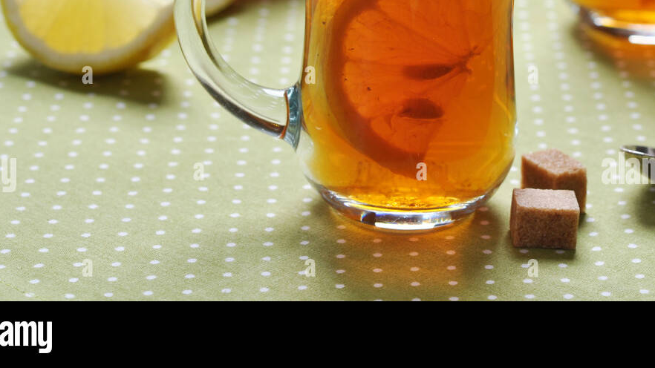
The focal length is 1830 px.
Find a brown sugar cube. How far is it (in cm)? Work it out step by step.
Location: (544, 219)
Opposite edges: (509, 214), (578, 222)
Size in the image = √((578 − 509)² + (222 − 214)²) = 69 px
Real size ≈ 1.8 cm
Distance = focal length × real size / size in the image = 1830 × 1.8 / 69 = 47.7 cm
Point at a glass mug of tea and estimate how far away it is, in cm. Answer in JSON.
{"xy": [389, 18], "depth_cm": 46.8}
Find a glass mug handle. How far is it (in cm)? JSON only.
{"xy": [206, 53], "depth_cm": 48.8}
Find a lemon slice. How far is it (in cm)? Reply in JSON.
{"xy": [84, 11], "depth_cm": 56.9}
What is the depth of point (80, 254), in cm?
46.8
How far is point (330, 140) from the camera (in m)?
0.479
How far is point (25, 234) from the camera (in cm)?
47.6
